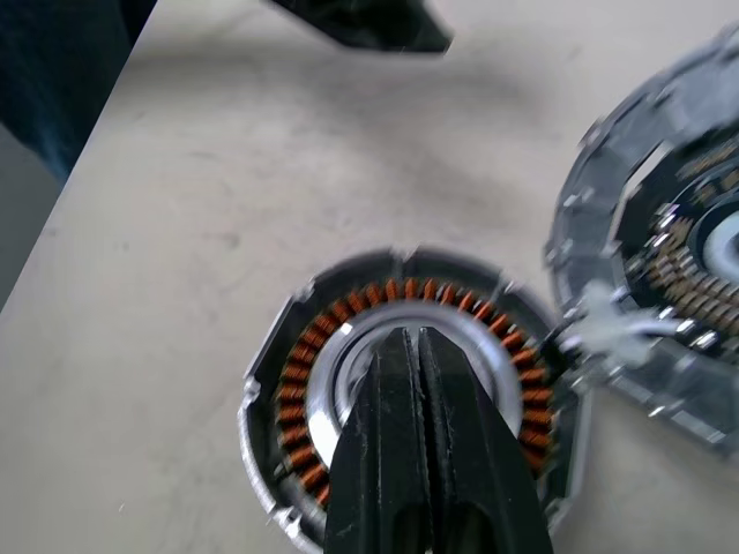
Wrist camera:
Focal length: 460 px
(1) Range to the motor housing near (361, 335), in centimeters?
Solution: 13.3 centimeters
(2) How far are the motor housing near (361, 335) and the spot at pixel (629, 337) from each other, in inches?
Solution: 2.7 inches
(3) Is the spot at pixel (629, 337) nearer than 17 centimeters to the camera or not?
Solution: yes
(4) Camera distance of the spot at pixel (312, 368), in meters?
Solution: 0.131 meters
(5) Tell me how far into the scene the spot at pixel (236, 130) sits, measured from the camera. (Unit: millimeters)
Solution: 223 millimeters
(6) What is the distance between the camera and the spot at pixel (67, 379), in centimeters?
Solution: 15.2 centimeters
